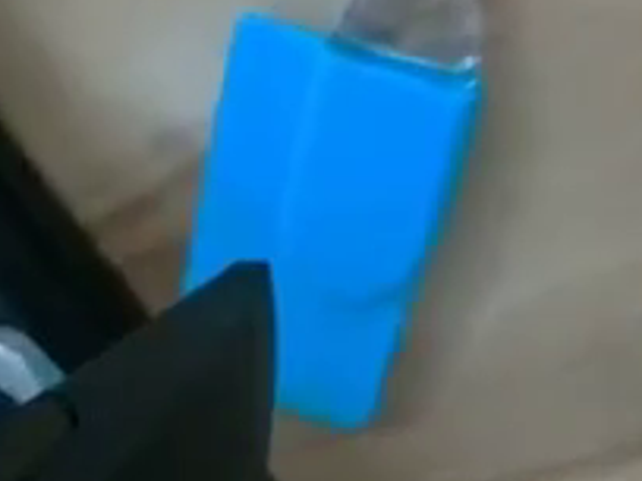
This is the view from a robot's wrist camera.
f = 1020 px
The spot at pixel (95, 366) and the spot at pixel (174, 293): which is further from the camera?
the spot at pixel (174, 293)
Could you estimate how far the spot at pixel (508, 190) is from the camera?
13.7 cm
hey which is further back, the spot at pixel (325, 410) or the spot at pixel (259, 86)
the spot at pixel (325, 410)
